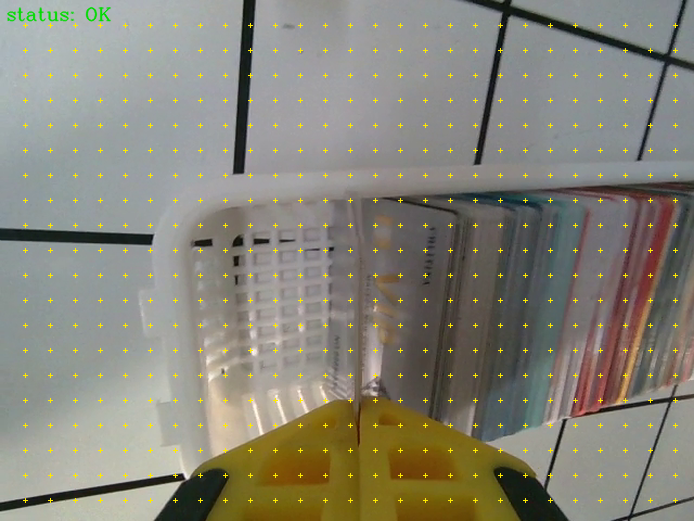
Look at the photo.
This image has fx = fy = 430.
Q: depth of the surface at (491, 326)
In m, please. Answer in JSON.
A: {"result_m": 0.133}
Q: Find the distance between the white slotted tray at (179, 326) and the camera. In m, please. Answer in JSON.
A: {"result_m": 0.153}
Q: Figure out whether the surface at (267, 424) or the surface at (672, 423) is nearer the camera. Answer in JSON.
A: {"result": "surface at (267, 424)"}
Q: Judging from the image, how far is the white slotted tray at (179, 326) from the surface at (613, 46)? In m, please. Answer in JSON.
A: {"result_m": 0.221}
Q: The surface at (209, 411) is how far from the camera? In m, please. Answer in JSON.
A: {"result_m": 0.170}
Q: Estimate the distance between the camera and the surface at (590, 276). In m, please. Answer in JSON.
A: {"result_m": 0.145}
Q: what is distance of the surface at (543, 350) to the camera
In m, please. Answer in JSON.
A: {"result_m": 0.145}
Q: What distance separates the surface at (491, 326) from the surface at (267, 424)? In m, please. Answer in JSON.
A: {"result_m": 0.103}
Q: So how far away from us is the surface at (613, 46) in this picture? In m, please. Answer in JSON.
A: {"result_m": 0.193}
